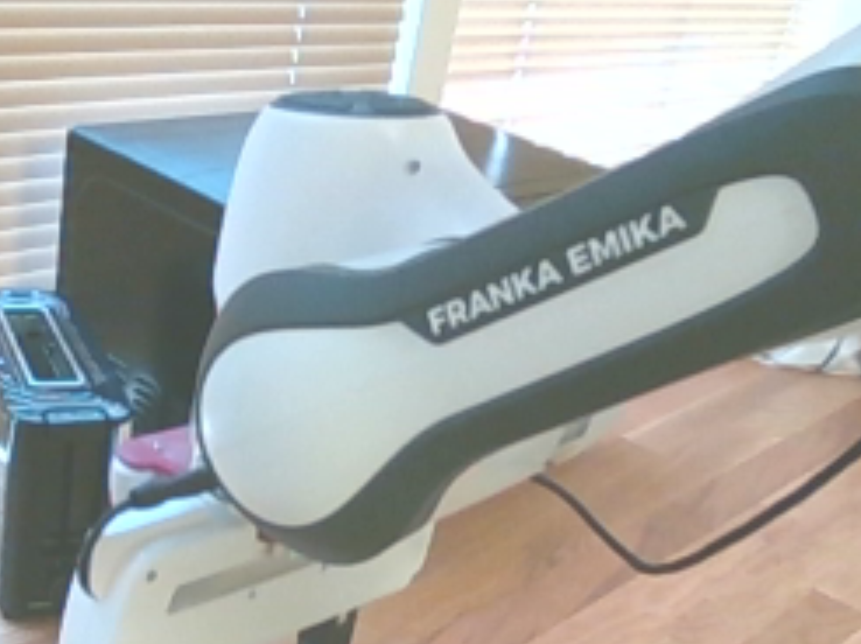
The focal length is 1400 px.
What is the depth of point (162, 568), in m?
0.575
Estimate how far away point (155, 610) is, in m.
0.585
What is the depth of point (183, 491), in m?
0.582
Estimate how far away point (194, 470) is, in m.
0.587
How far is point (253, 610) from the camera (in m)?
0.631
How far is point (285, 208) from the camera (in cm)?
53.6
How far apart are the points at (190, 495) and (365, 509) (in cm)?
16.6
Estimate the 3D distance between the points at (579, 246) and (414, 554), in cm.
33.7
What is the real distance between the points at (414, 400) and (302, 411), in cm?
3.7
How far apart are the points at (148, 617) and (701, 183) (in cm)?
31.4
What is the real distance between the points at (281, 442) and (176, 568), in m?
0.159
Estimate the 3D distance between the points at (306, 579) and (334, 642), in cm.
6.6
